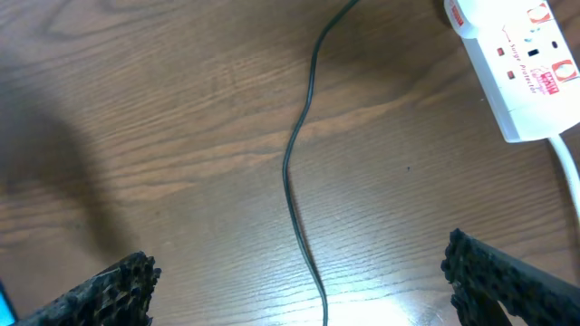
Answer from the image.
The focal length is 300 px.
Prompt: The white adapter located at column 508, row 30: still ahead of the fingertips after they advance 50cm in the direction they face?
Response: No.

Prompt: Tell me whether the white adapter located at column 508, row 30 is above or below the gripper axis in the wrist view, and how far. I need it in cm.
Response: Up 7.0cm.

Prompt: The white adapter located at column 508, row 30 sideways from the fingers: how far in cm?
Response: Right 18.8cm.

